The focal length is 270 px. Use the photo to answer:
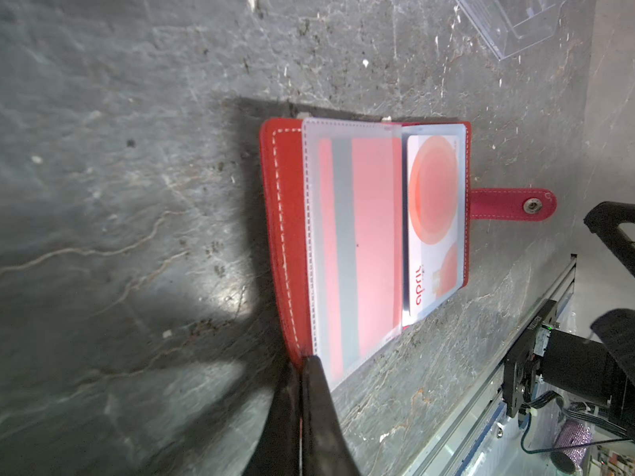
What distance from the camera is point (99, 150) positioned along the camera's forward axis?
2.37 inches

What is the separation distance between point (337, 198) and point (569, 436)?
77.1cm

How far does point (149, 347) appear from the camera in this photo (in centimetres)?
7.3

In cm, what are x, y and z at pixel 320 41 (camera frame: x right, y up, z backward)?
(0.1, 7.0, -9.8)

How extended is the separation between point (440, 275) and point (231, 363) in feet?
0.396

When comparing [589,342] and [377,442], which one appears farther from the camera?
[589,342]

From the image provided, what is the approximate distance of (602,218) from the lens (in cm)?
18.0

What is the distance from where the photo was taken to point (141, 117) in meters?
0.065

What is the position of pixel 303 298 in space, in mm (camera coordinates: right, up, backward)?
(-5, -19, -90)

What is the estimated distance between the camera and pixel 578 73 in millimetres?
415

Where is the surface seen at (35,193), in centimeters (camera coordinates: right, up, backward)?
(-6.1, 0.9, -5.4)

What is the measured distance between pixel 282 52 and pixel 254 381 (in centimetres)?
10.9

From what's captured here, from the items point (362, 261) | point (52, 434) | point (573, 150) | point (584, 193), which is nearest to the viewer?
point (52, 434)

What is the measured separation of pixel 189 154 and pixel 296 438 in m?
0.073

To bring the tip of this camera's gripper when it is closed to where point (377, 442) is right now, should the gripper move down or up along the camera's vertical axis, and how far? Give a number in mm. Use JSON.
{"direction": "down", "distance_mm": 60}

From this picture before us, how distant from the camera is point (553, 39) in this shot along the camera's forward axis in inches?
12.07

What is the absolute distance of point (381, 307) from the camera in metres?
0.123

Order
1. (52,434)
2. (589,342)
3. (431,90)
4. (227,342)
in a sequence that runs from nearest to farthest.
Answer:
(52,434), (227,342), (431,90), (589,342)

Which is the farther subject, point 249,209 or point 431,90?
point 431,90

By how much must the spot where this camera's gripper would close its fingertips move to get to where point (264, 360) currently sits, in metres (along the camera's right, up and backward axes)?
(-0.013, 0.005, -0.003)

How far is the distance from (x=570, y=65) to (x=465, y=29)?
0.330 metres

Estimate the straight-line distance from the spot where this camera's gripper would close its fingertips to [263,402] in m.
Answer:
0.018

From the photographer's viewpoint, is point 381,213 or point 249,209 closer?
point 249,209

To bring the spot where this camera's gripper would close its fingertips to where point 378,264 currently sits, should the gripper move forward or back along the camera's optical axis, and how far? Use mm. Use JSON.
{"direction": "forward", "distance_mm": 20}

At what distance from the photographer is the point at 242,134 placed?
0.083 meters

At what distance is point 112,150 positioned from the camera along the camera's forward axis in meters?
0.062

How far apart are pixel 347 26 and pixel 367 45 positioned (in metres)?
0.013
